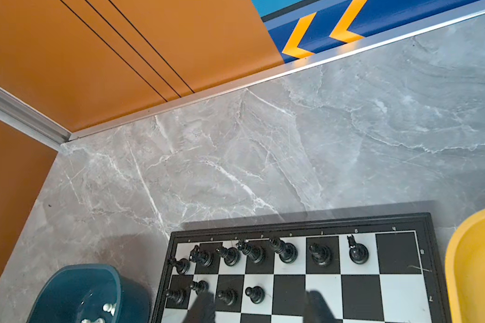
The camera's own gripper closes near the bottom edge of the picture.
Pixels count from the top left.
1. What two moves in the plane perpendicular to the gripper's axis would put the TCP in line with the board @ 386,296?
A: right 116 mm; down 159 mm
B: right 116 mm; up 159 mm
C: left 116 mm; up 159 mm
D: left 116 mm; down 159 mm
A
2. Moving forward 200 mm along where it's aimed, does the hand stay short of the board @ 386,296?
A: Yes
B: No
B
